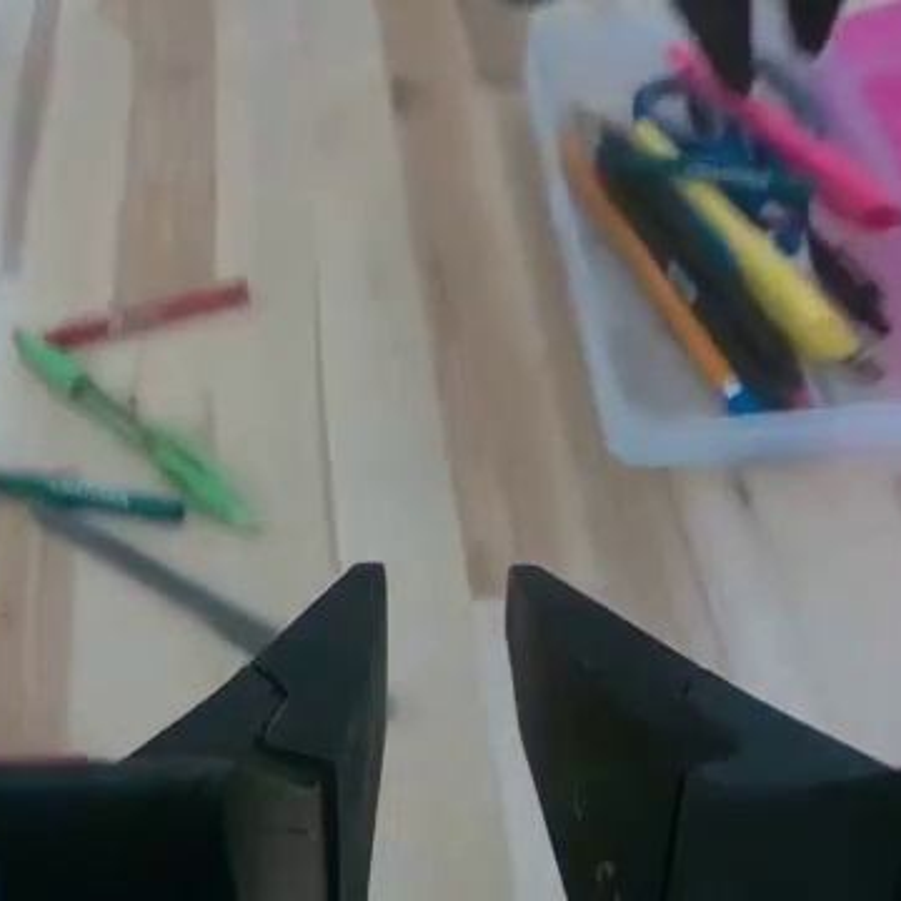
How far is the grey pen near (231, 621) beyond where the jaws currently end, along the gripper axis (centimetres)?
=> 14.6
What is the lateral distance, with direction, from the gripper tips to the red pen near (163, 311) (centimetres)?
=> 9.9 left
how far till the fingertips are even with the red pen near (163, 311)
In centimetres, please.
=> 25.0
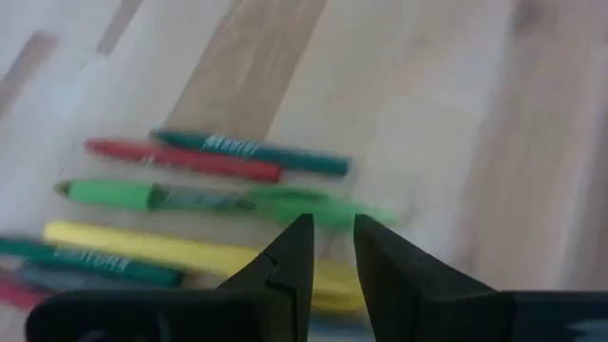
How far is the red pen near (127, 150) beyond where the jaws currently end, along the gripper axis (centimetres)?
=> 3.2
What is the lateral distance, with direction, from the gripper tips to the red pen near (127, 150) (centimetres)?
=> 8.8 left
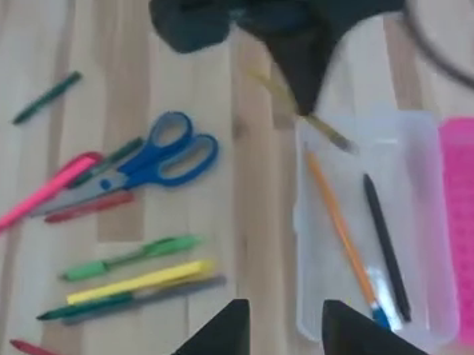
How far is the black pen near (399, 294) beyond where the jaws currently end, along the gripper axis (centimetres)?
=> 25.3
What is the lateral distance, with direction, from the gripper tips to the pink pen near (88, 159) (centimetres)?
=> 16.7 left
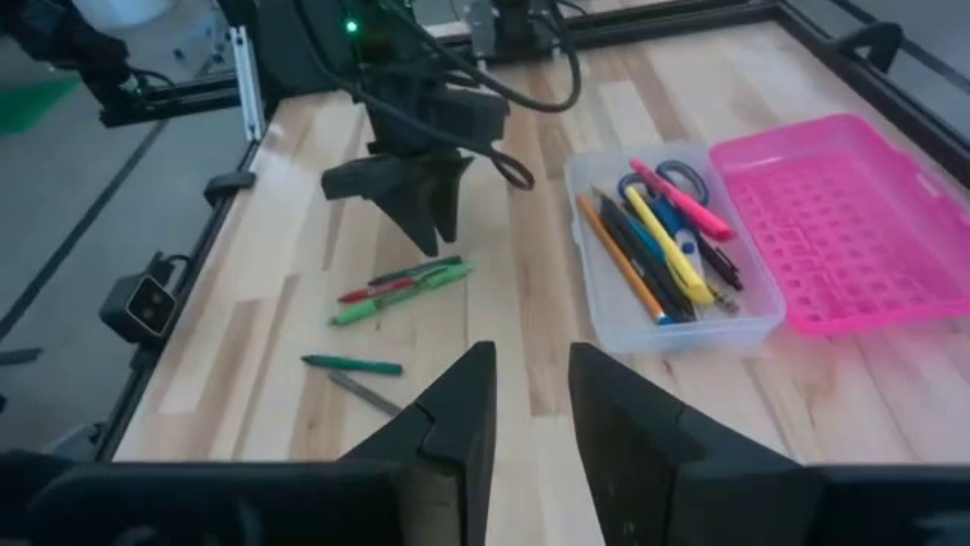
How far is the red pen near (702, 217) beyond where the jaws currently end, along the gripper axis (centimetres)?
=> 29.8
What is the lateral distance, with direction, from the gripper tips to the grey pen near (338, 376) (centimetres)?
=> 12.8 left
